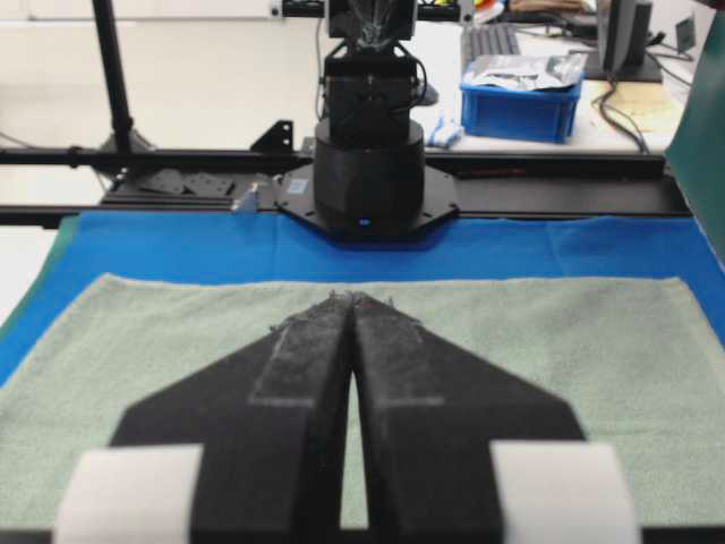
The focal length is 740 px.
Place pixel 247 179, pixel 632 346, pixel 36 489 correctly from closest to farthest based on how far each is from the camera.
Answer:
1. pixel 36 489
2. pixel 632 346
3. pixel 247 179

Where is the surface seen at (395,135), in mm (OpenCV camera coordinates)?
(35, -134, 672)

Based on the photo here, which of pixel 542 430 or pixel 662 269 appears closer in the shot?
pixel 542 430

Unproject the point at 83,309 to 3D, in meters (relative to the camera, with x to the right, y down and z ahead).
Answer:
(-0.230, 0.023, 0.617)

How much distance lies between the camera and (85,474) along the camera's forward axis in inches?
3.03

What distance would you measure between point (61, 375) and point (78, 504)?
50.7 cm

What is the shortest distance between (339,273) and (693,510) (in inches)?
23.17

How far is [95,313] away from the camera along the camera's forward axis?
2.016 ft

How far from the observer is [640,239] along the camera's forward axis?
2.355ft

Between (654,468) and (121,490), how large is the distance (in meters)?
0.056

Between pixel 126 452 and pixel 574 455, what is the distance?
4.8cm

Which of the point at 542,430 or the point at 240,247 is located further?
the point at 240,247

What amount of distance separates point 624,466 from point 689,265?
2.164ft

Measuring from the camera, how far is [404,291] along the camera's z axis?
0.639 meters

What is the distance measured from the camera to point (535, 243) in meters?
0.715

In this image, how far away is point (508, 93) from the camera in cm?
94.5

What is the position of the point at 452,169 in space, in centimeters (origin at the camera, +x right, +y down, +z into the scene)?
(10.9, -13.1, 85.3)

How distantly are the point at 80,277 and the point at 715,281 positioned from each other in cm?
56.6

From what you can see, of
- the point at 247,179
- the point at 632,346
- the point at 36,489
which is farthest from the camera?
the point at 247,179

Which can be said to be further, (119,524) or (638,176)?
(638,176)

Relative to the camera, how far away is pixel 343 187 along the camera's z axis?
704 millimetres

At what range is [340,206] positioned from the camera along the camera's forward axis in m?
0.720

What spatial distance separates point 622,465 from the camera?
3.10 inches
